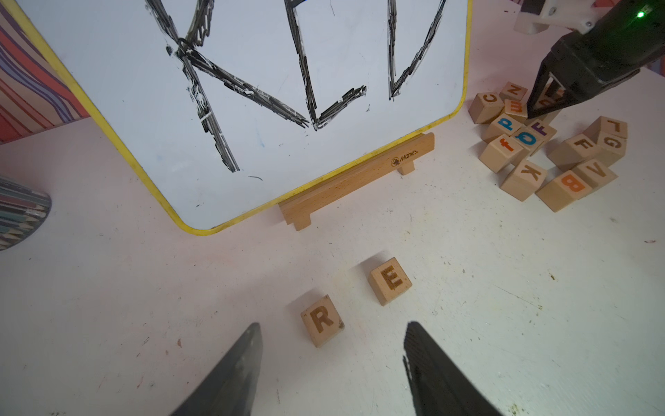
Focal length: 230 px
required lateral move for the wooden stand located at (x=398, y=158)	right
camera depth of the wooden block located at (x=322, y=319)	20.3 centimetres
gripper advance to level with the wooden stand located at (x=398, y=158)	18.7 centimetres
the wooden block located at (x=322, y=319) sideways distance from gripper	left: 1.0 centimetres
